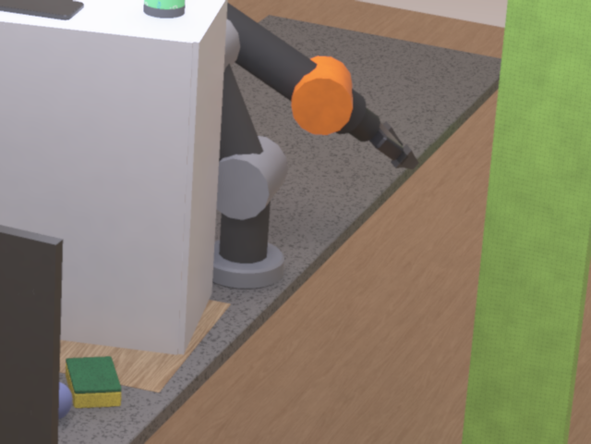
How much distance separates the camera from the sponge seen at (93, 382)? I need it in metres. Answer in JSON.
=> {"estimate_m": 3.39}
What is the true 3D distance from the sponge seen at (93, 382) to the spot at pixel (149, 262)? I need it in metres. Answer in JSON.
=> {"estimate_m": 0.22}
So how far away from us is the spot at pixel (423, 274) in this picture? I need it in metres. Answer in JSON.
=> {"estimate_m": 6.08}
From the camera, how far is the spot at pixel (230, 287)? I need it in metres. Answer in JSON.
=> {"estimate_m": 3.79}
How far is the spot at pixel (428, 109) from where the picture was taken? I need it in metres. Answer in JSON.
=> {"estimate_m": 4.63}
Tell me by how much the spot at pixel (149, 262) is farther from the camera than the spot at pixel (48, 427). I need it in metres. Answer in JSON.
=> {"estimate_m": 0.50}
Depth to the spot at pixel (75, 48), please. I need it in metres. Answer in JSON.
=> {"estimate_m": 3.39}
